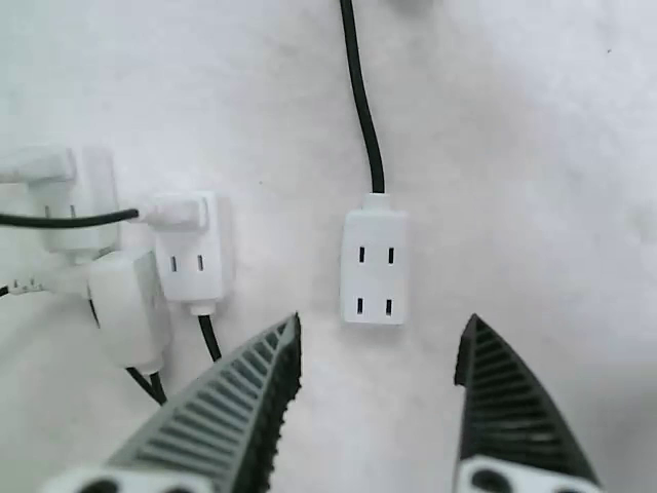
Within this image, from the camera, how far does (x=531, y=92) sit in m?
0.171

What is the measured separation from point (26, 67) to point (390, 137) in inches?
5.54

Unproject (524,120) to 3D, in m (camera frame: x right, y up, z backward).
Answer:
(0.076, 0.045, -0.174)

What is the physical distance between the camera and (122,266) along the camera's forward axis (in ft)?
0.597

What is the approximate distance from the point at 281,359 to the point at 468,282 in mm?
106

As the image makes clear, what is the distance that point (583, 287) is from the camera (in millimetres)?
190

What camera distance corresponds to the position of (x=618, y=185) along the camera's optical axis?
0.179 meters

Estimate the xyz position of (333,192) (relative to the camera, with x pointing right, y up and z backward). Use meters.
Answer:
(0.006, 0.019, -0.184)

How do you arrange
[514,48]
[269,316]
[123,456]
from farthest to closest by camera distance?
[269,316]
[514,48]
[123,456]

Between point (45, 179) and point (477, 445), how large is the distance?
0.176 m

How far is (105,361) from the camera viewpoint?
0.219m

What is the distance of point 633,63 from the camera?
16.6cm

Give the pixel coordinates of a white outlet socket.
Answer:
(375, 269)

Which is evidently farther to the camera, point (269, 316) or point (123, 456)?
point (269, 316)

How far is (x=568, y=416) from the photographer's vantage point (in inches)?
8.08

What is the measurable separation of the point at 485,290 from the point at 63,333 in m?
0.190

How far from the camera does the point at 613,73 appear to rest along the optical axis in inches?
6.59

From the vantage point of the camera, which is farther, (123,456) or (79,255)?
(79,255)
